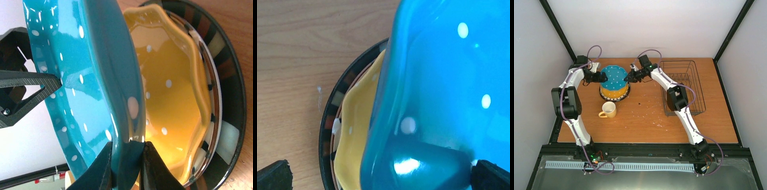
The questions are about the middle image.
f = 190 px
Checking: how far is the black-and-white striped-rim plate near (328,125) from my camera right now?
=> about 0.160 meters
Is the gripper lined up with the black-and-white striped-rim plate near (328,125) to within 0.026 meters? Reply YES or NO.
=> NO
